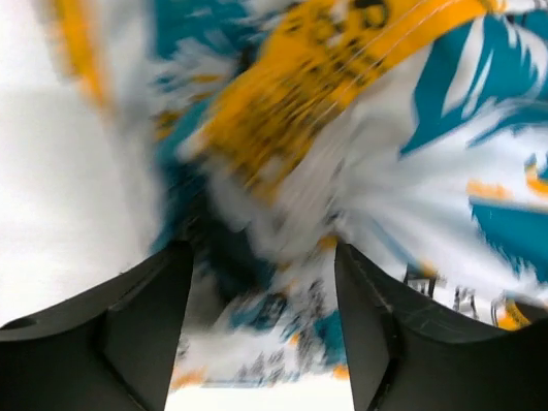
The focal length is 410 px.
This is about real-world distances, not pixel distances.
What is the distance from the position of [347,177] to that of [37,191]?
0.117 m

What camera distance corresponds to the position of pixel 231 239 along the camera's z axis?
0.147 m

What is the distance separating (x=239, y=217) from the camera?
0.143m

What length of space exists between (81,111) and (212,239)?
0.202ft

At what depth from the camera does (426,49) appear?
0.119 m

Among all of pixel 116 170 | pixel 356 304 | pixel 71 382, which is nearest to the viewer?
pixel 71 382

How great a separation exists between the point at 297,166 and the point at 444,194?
0.184 feet

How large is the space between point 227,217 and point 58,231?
0.079 metres

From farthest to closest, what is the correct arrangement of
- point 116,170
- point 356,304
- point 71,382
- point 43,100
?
point 116,170
point 43,100
point 356,304
point 71,382

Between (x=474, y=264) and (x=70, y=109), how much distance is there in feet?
0.519

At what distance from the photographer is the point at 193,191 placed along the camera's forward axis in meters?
0.137

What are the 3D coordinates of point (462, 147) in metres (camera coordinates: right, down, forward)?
(0.065, -0.020, 0.139)

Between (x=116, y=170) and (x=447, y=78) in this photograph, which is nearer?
(x=447, y=78)

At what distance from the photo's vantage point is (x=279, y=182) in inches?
5.42

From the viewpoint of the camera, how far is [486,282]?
16.1 cm

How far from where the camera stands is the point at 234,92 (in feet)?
0.403

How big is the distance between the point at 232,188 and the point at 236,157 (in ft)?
0.038

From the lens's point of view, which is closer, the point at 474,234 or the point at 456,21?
the point at 456,21

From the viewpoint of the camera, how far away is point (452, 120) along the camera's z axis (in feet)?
0.437

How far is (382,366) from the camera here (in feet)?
0.269

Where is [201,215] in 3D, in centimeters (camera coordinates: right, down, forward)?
(-2.5, 0.3, 14.2)

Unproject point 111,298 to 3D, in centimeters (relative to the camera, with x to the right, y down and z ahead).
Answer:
(-3.7, 2.1, 9.1)
